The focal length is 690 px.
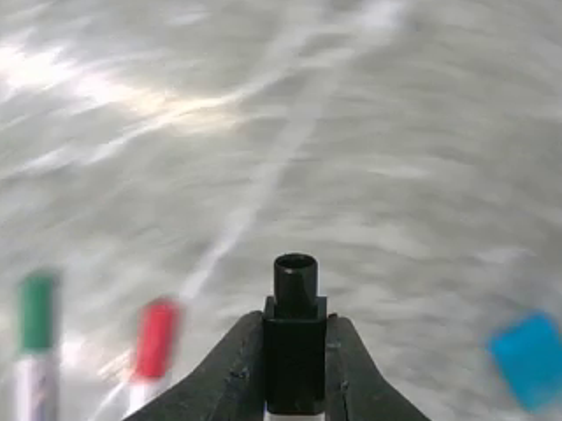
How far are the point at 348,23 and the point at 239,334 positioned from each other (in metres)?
0.17

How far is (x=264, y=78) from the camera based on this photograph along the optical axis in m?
0.27

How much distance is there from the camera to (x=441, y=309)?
0.27 meters

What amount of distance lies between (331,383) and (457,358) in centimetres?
18.2

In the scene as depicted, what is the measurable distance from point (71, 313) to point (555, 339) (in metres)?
0.19

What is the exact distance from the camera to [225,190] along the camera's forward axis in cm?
27.6

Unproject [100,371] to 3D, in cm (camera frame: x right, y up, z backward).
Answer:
(-7.4, -6.6, -28.4)

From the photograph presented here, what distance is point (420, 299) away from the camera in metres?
0.27

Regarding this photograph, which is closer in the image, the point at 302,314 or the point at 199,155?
the point at 302,314

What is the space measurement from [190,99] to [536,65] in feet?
0.44

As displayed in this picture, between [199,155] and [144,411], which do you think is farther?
[199,155]

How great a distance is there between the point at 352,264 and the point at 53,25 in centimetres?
15.1

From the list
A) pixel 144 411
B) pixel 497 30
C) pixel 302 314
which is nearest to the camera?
pixel 144 411

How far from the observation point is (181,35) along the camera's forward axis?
276 mm

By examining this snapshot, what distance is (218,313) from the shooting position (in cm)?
27.8

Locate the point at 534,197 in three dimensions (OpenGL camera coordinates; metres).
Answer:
(0.098, 0.005, -0.264)

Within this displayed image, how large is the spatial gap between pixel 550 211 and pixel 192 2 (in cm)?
16.1

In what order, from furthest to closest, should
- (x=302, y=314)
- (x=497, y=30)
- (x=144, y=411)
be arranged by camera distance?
(x=497, y=30)
(x=302, y=314)
(x=144, y=411)

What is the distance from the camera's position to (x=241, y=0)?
273 millimetres

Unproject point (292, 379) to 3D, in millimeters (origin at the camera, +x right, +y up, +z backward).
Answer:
(2, -34, -137)

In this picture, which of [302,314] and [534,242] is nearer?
[302,314]

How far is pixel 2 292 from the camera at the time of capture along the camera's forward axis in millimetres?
287

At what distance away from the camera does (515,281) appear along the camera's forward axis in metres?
0.27
